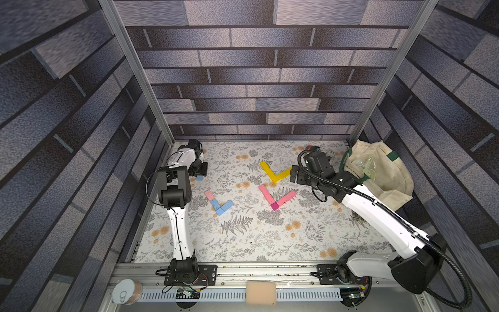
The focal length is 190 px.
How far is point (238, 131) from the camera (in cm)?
122.7
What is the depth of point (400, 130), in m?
0.861
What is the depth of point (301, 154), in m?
0.614
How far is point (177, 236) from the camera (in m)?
0.637
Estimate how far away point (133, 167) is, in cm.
88.4
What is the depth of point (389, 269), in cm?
48.6
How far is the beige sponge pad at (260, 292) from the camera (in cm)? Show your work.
True size ≈ 11.8 cm
Endpoints: (245, 292), (276, 292)
Size in pixels = 276 - 245 = 31 px
Distance = focal length × true size / size in pixels = 190 × 11.8 / 31 = 72.3 cm
